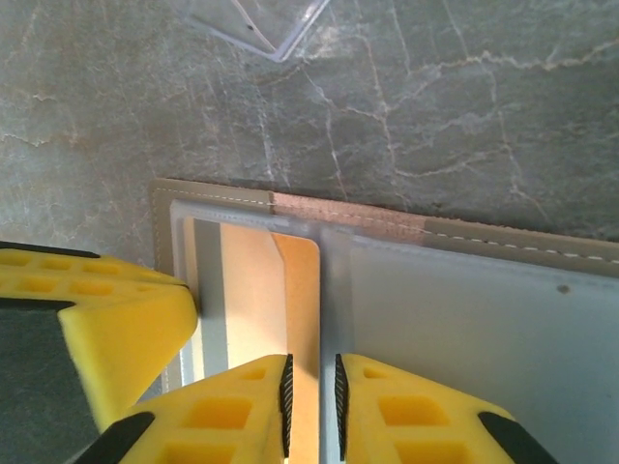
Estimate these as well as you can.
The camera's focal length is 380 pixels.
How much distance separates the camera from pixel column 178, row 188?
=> 13 cm
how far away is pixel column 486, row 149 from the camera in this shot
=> 7 cm
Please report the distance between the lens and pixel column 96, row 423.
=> 9 cm
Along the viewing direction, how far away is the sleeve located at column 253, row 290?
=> 11 cm
